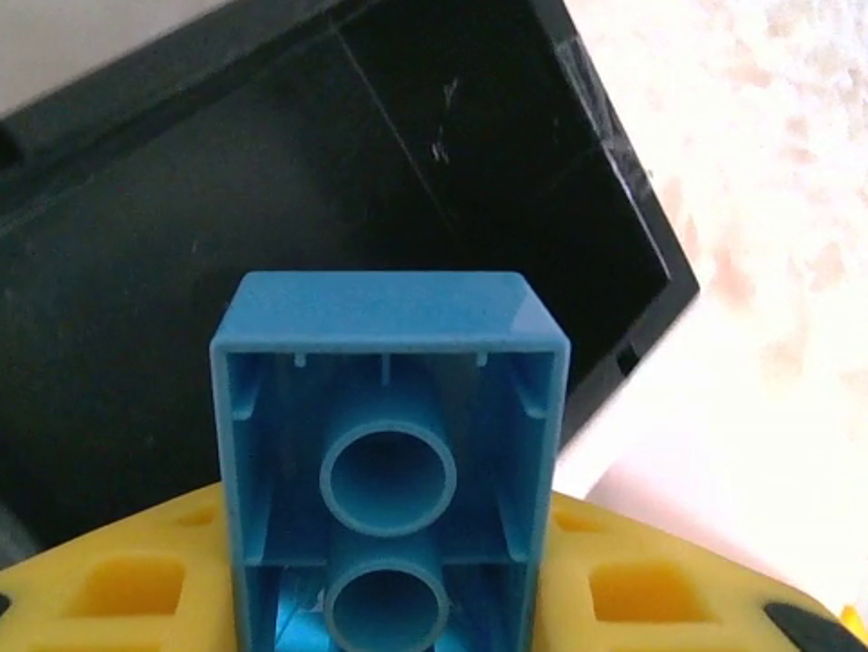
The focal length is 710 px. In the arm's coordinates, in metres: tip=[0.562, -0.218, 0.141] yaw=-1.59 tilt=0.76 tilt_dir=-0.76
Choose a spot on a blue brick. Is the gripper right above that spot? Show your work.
Blue brick: at (388, 450)
Where the gripper would land: (385, 523)
Gap right in the image ≈ -0.009 m
Gap up in the image ≈ 0.013 m
Image right, in the arm's axes = (cos(yaw), sin(yaw)) = (cos(-1.59), sin(-1.59)) = (-0.019, -1.000)
Image up, in the arm's axes = (-sin(yaw), cos(yaw)) = (1.000, -0.019)
Move = gap right × image right + gap up × image up = -0.009 × (-0.019, -1.000) + 0.013 × (1.000, -0.019) = (0.013, 0.009) m
New position = tip + move = (0.562, -0.218) + (0.013, 0.009) = (0.575, -0.209) m
Distance to move = √(0.013² + 0.009²) = 0.016 m
Lined up (within 0.02 m)? 0.016 < 0.02, so yes
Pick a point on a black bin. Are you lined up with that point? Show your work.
Black bin: at (266, 168)
Where the gripper would land: (385, 523)
Gap right in the image ≈ 0.029 m (measured parallel to the ground, though from here the point appears left of the landing spot)
Gap up in the image ≈ 0.072 m
Image right, in the arm's axes = (cos(yaw), sin(yaw)) = (cos(-1.59), sin(-1.59)) = (-0.019, -1.000)
Image up, in the arm's axes = (-sin(yaw), cos(yaw)) = (1.000, -0.019)
Move = gap right × image right + gap up × image up = 0.029 × (-0.019, -1.000) + 0.072 × (1.000, -0.019) = (0.071, -0.030) m
New position = tip + move = (0.562, -0.218) + (0.071, -0.030) = (0.633, -0.248) m
Distance to move = √(0.071² + (-0.030)²) = 0.077 m
Lined up (within 0.02 m)? 0.077 ≥ 0.02, so no
